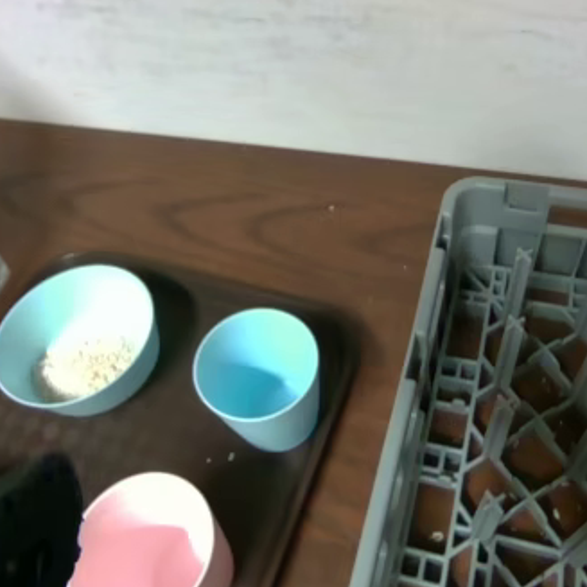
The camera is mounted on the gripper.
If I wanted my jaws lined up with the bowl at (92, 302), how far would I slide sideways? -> Looks like 21.4 cm to the left.
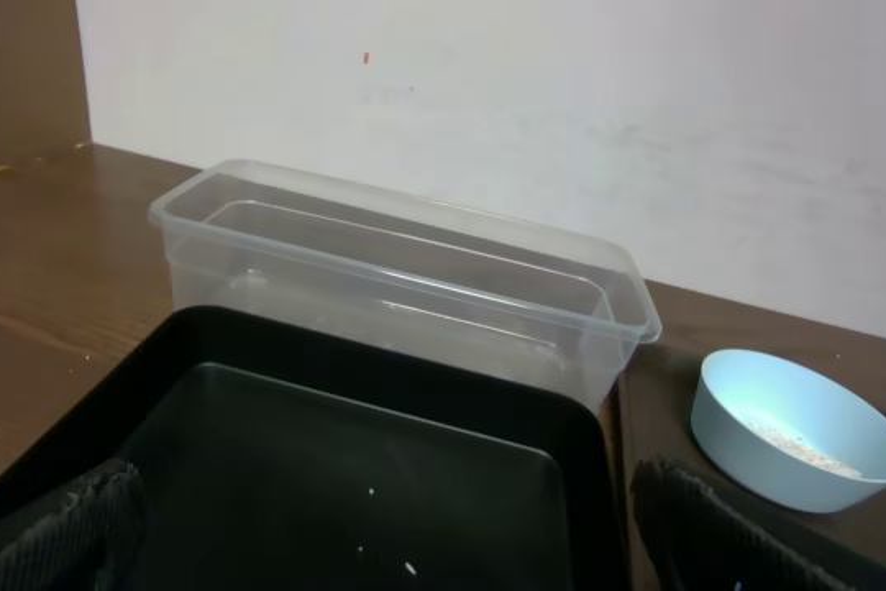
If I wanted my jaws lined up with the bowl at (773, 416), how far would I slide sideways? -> Looks like 28.7 cm to the right.
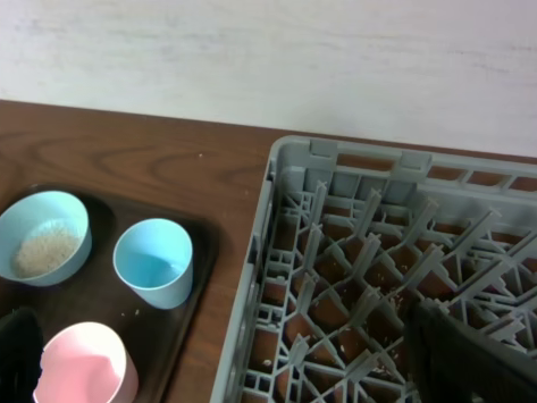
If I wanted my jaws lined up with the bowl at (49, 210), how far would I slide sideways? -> Looks like 21.5 cm to the left.
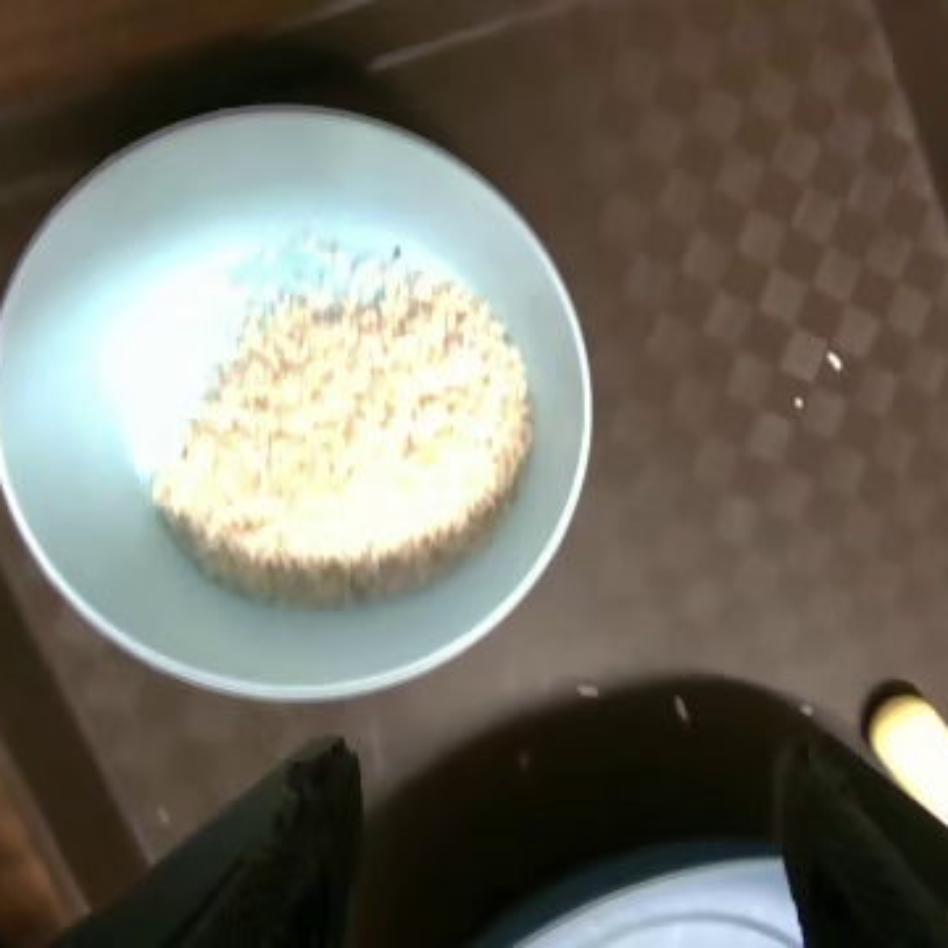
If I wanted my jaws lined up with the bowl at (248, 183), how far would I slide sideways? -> Looks like 6.9 cm to the left.
